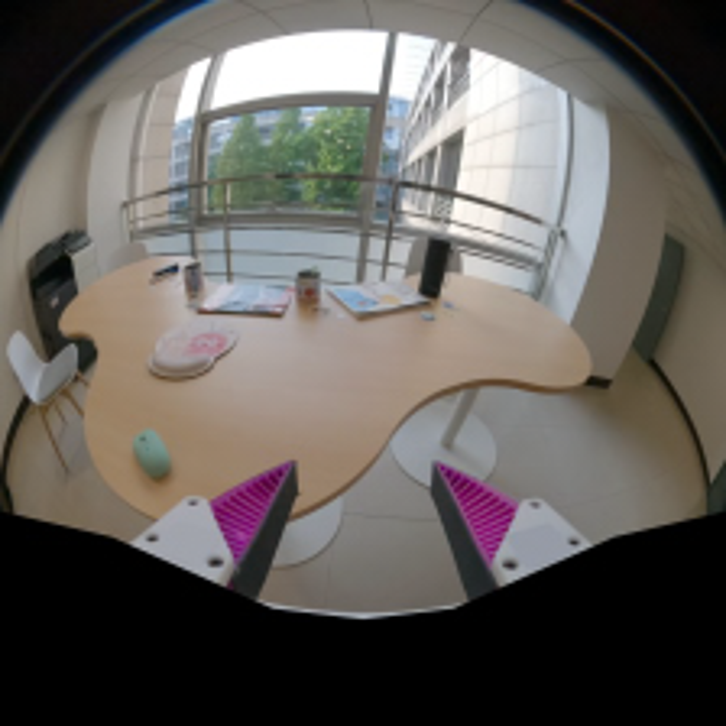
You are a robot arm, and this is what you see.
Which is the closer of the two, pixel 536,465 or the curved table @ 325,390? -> The curved table @ 325,390
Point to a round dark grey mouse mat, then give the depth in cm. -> Can't see any round dark grey mouse mat
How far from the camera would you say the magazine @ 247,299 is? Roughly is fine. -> 80cm
